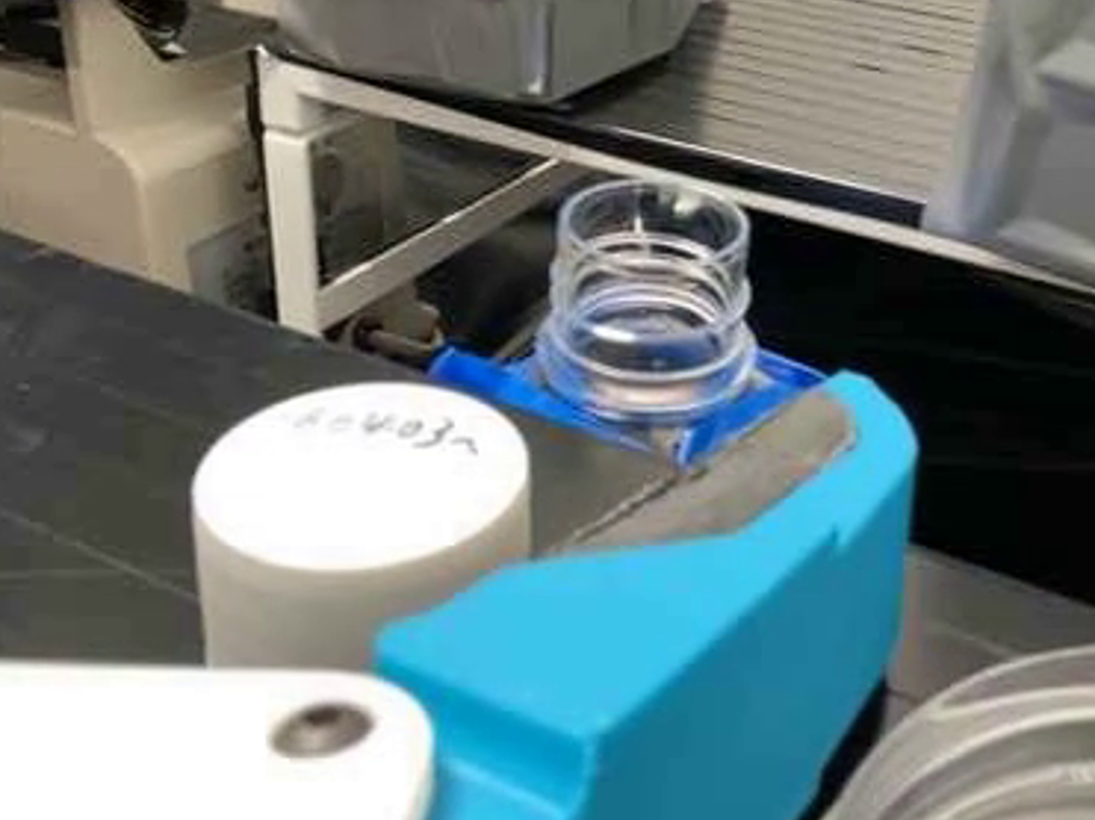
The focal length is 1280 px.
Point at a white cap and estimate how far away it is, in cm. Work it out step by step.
Position in the image: (355, 505)
Endpoints: (196, 526), (529, 526)
Apparent span = 529 - 196 = 333 px
Physical span ≈ 3.5 cm
Distance from the camera = focal length × physical span / apparent span = 1280 × 3.5 / 333 = 13.5 cm
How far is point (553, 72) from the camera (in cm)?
33.7
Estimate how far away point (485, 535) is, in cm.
14.2
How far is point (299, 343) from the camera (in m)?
0.227
